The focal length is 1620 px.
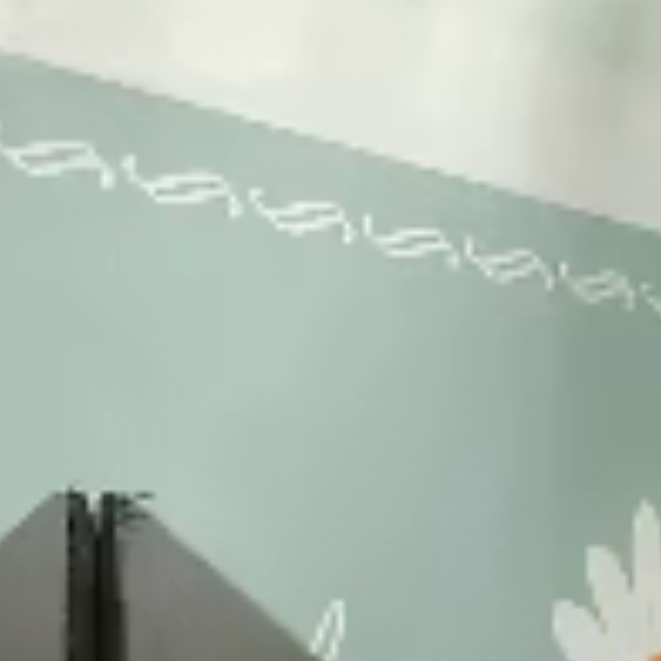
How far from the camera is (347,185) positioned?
1.251 ft

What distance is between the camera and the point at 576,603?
1.427 feet

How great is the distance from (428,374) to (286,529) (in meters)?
0.056

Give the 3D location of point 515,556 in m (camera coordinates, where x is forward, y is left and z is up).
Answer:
(0.420, -0.046, -0.057)

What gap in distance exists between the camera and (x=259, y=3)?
1.186 ft

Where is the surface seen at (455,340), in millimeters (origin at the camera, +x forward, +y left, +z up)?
(405, -30, -2)

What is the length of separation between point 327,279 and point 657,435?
4.93 inches

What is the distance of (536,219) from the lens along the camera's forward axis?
0.423 m

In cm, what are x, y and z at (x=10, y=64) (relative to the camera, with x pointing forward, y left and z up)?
(31.9, 6.4, 5.4)

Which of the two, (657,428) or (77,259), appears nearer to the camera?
(77,259)

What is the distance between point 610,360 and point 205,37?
15.3 cm

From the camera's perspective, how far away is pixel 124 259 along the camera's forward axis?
0.339 metres

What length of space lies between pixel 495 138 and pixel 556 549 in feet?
0.352

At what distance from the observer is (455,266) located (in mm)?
405

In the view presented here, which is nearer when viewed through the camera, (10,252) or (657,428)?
(10,252)

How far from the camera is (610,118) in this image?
44.1 centimetres

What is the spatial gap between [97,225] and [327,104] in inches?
2.74

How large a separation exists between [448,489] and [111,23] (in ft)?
0.474

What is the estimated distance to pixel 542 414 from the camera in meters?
0.426

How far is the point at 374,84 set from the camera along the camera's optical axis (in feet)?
1.263
